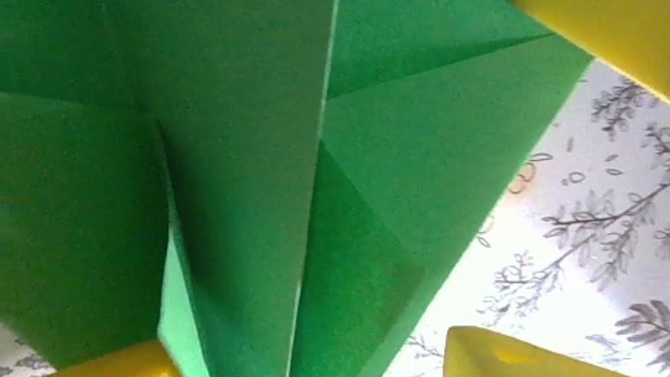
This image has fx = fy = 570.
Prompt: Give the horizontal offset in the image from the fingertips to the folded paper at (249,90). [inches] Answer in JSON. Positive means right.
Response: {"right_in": -0.4}

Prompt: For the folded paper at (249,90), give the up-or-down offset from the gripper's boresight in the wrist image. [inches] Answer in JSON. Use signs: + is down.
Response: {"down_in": -1.8}

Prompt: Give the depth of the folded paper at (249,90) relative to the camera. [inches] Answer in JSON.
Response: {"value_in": 2.9}

